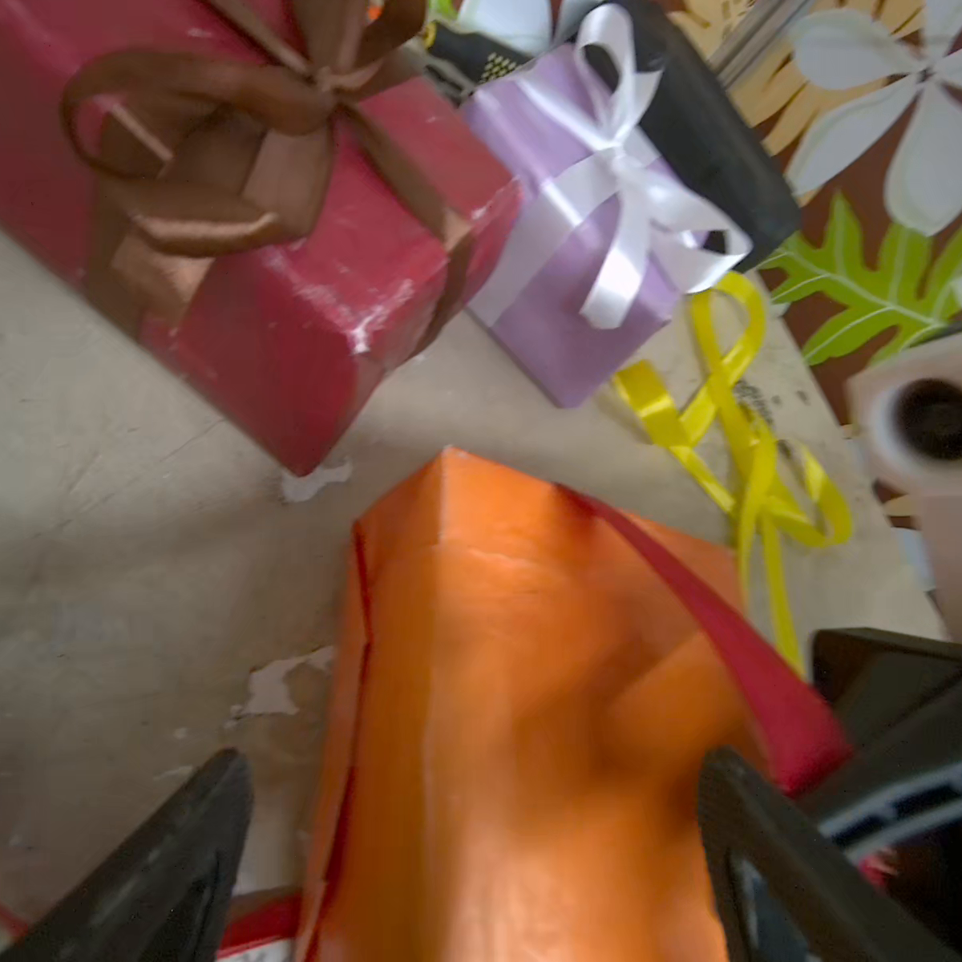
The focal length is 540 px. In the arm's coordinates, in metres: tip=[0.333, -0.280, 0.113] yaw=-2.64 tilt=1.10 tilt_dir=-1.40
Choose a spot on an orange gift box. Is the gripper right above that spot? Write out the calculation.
Orange gift box: at (537, 696)
Where the gripper would land: (417, 787)
Error right in the picture ~ 0.028 m
Error up in the picture ~ 0.019 m
Picture right, in the arm's axes = (cos(yaw), sin(yaw)) = (cos(-2.64), sin(-2.64)) = (-0.877, -0.481)
Picture up, in the arm's axes = (-sin(yaw), cos(yaw)) = (0.481, -0.877)
Move = error right * picture right + error up * picture up = 0.028 * (-0.877, -0.481) + 0.019 * (0.481, -0.877) = (-0.015, -0.030) m
Goal = tip + move = (0.333, -0.280) + (-0.015, -0.030) = (0.318, -0.310) m
Distance to move = sqrt((-0.015)**2 + (-0.030)**2) = 0.034 m
Lined up (within 0.02 m)? 0.034 >= 0.02, so no
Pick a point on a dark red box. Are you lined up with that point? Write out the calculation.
Dark red box: at (307, 318)
Where the gripper would land: (417, 787)
Error right in the picture ~ -0.041 m
Error up in the picture ~ 0.106 m
Picture right, in the arm's axes = (cos(yaw), sin(yaw)) = (cos(-2.64), sin(-2.64)) = (-0.877, -0.481)
Picture up, in the arm's axes = (-sin(yaw), cos(yaw)) = (0.481, -0.877)
Move = error right * picture right + error up * picture up = -0.041 * (-0.877, -0.481) + 0.106 * (0.481, -0.877) = (0.087, -0.073) m
Goal = tip + move = (0.333, -0.280) + (0.087, -0.073) = (0.420, -0.353) m
Distance to move = sqrt(0.087**2 + (-0.073)**2) = 0.114 m
Lined up (within 0.02 m)? 0.114 >= 0.02, so no
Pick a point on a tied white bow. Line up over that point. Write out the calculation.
Tied white bow: at (665, 222)
Where the gripper would land: (417, 787)
Error right in the picture ~ 0.106 m
Error up in the picture ~ 0.226 m
Picture right, in the arm's axes = (cos(yaw), sin(yaw)) = (cos(-2.64), sin(-2.64)) = (-0.877, -0.481)
Picture up, in the arm's axes = (-sin(yaw), cos(yaw)) = (0.481, -0.877)
Move = error right * picture right + error up * picture up = 0.106 * (-0.877, -0.481) + 0.226 * (0.481, -0.877) = (0.016, -0.249) m
Goal = tip + move = (0.333, -0.280) + (0.016, -0.249) = (0.349, -0.529) m
Distance to move = sqrt(0.016**2 + (-0.249)**2) = 0.250 m
Lined up already (within 0.02 m)? 0.250 >= 0.02, so no
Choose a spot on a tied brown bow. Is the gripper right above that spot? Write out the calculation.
Tied brown bow: at (216, 148)
Where the gripper would land: (417, 787)
Error right in the picture ~ -0.073 m
Error up in the picture ~ 0.137 m
Picture right, in the arm's axes = (cos(yaw), sin(yaw)) = (cos(-2.64), sin(-2.64)) = (-0.877, -0.481)
Picture up, in the arm's axes = (-sin(yaw), cos(yaw)) = (0.481, -0.877)
Move = error right * picture right + error up * picture up = -0.073 * (-0.877, -0.481) + 0.137 * (0.481, -0.877) = (0.130, -0.085) m
Goal = tip + move = (0.333, -0.280) + (0.130, -0.085) = (0.463, -0.365) m
Distance to move = sqrt(0.130**2 + (-0.085)**2) = 0.155 m
Lined up (within 0.02 m)? 0.155 >= 0.02, so no
